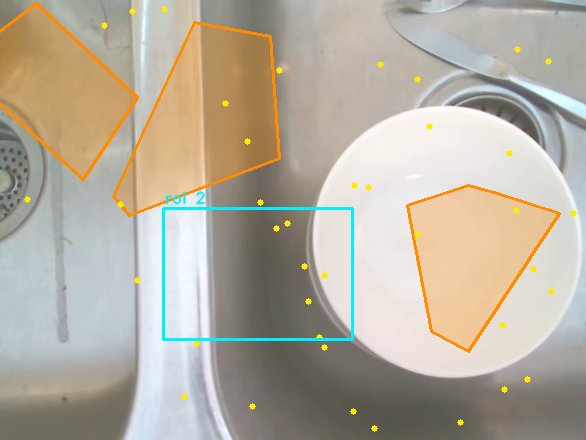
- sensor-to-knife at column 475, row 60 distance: 43 centimeters
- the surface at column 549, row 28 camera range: 43 centimeters
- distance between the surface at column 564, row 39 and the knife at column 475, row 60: 7 centimeters
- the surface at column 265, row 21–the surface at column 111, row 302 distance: 25 centimeters
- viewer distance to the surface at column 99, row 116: 45 centimeters
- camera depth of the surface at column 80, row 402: 43 centimeters
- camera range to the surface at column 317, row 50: 43 centimeters
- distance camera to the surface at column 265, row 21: 43 centimeters
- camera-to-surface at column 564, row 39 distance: 43 centimeters
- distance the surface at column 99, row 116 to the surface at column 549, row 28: 36 centimeters
